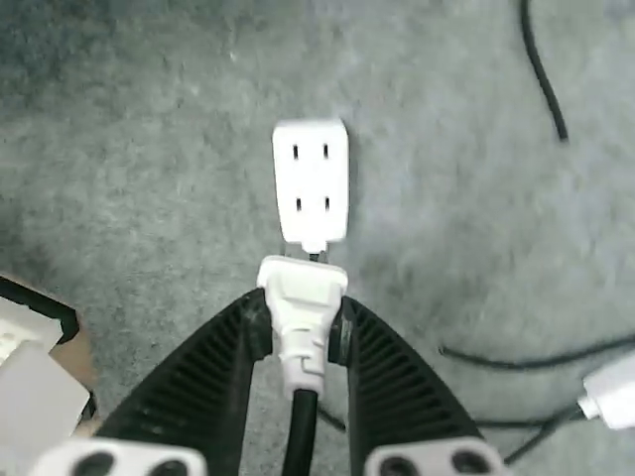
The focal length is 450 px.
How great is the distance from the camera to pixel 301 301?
0.412ft

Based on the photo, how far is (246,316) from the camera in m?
0.119

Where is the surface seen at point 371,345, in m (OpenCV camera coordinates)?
(0.014, 0.027, 0.110)

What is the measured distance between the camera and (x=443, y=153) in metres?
0.213

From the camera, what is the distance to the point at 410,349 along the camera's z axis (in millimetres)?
106

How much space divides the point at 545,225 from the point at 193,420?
0.684ft

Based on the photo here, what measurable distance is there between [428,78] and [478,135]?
37 millimetres

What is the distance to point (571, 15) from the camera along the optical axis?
195 mm

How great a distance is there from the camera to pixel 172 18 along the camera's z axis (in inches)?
7.10

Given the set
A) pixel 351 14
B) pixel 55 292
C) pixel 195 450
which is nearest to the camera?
pixel 195 450

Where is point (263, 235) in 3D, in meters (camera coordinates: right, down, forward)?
(-0.024, 0.000, 0.220)

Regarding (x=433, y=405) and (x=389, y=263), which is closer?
(x=433, y=405)

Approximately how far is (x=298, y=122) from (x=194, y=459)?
14.3cm

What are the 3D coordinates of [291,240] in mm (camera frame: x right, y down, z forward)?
(-10, 3, 203)

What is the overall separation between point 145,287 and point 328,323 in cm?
13.6

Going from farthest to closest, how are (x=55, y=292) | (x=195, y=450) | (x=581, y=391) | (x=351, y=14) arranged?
(x=581, y=391) → (x=55, y=292) → (x=351, y=14) → (x=195, y=450)

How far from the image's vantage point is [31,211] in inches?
8.09

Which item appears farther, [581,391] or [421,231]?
[581,391]

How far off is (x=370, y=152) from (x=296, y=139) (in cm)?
4.2

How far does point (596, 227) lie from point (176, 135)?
21.5cm

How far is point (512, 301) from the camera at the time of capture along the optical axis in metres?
0.250

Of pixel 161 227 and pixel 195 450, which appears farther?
pixel 161 227

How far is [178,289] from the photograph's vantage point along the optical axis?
227mm
